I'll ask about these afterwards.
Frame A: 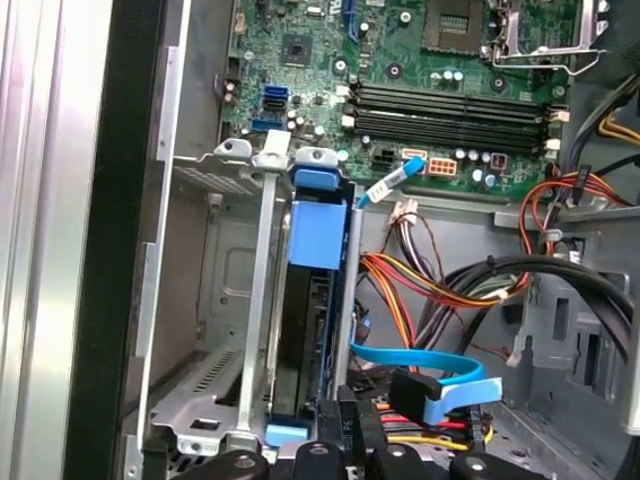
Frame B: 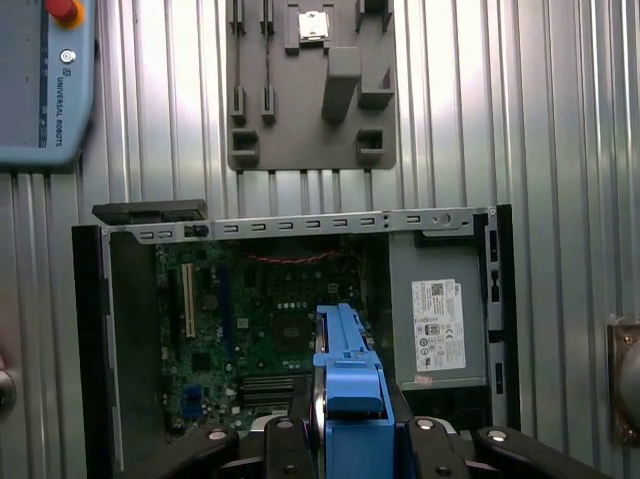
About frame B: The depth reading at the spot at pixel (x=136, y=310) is 39 cm.
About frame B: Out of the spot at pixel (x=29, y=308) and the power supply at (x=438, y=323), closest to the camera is the power supply at (x=438, y=323).
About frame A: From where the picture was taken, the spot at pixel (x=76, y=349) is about 17 cm away.
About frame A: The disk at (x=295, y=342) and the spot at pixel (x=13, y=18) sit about 35 cm from each other.
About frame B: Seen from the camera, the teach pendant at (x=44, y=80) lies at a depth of 45 cm.
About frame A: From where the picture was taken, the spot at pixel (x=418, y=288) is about 27 cm away.
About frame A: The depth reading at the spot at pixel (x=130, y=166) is 17 cm.
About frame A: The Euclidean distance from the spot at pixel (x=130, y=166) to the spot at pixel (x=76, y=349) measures 7 cm.
